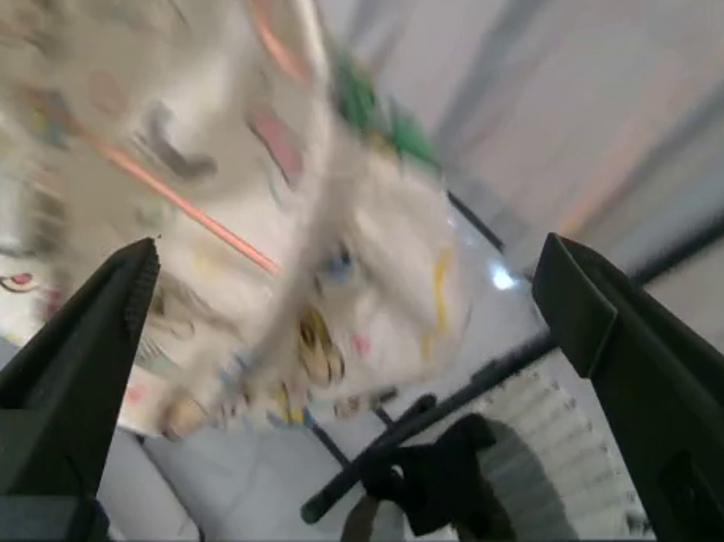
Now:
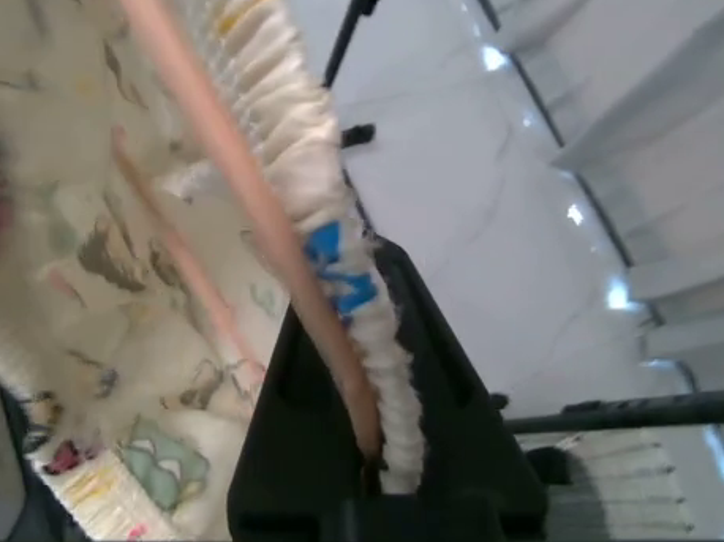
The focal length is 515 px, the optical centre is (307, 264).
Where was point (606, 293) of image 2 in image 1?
[491, 278]
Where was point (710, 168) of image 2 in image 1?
[530, 147]
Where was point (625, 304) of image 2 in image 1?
[509, 282]
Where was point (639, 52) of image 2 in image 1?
[445, 69]
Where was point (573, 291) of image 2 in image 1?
[462, 284]
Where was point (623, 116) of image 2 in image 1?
[452, 123]
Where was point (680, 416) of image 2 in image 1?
[551, 343]
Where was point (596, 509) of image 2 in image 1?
[535, 465]
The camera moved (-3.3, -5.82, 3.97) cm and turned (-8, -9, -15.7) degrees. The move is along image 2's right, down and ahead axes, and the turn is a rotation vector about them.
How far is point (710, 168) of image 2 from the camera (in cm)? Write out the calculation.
Match in image 1: (530, 147)
Lens distortion: too large to triangulate
Depth by eye ≈ 98.2 cm
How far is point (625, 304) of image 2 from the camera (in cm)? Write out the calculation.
Match in image 1: (509, 282)
Lens distortion: small
With the camera's turn undone = (509, 282) rotated by (8, 9, 15.7) degrees = (604, 279)
Disparity in y = 279 - 304 = -25 px
Pixels from centre = 279 - 264 = 15 px
Depth = (focal length * move down - pixels from centre * move ahead) / disparity = (515 * (-5.82) - 15 * 3.97) / (-25) = (-2997.3 - 59.55) / (-25) = -3056.85 / (-25) = 122.3 cm
